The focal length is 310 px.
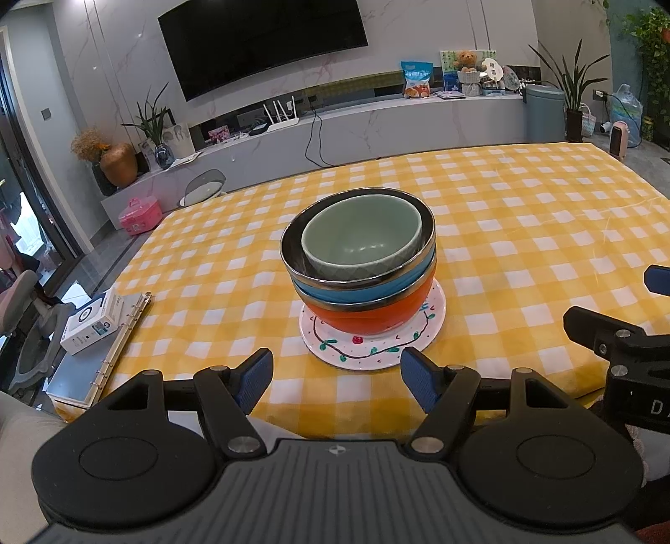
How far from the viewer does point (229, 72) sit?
1490mm

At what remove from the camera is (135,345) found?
1.181 feet

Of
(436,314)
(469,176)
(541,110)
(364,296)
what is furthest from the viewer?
(541,110)

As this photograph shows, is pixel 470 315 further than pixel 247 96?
No

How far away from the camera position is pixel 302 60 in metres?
1.527

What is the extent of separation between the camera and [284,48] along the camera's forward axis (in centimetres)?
140.3

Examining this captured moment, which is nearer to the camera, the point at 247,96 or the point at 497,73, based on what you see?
the point at 497,73

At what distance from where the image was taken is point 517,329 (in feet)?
0.851

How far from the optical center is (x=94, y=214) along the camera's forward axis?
1.975 m

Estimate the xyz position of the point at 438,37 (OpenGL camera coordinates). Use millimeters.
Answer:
(606, 1420, -1374)

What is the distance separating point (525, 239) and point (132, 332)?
55.7 centimetres

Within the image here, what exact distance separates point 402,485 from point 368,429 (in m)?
0.197

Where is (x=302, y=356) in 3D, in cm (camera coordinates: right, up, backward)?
(-3.3, -7.7, -29.7)

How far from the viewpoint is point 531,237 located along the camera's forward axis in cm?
34.8

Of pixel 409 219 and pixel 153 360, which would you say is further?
pixel 153 360

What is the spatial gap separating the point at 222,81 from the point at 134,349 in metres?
1.780

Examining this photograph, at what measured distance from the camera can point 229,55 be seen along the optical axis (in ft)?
4.629

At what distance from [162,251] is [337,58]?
1597 millimetres

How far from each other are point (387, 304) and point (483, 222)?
0.259 m

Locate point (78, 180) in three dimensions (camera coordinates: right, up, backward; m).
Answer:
(-2.048, 0.776, -1.770)

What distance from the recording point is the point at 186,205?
1387mm

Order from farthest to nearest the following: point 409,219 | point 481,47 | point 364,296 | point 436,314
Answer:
point 481,47 > point 436,314 > point 409,219 > point 364,296

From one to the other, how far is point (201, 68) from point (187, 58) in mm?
120
